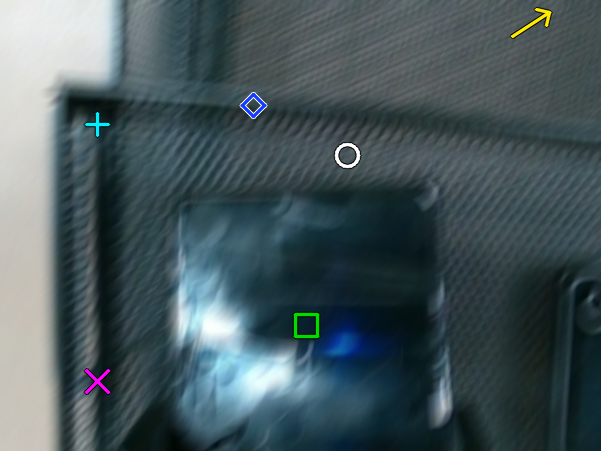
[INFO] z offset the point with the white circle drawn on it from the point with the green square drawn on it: 14 centimetres
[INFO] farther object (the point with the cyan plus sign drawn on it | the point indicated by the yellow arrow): the point indicated by the yellow arrow
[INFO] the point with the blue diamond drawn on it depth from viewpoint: 15 centimetres
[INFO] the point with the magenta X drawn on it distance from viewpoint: 18 centimetres
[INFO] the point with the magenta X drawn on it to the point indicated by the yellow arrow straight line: 26 centimetres
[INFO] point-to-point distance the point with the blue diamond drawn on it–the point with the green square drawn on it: 6 centimetres
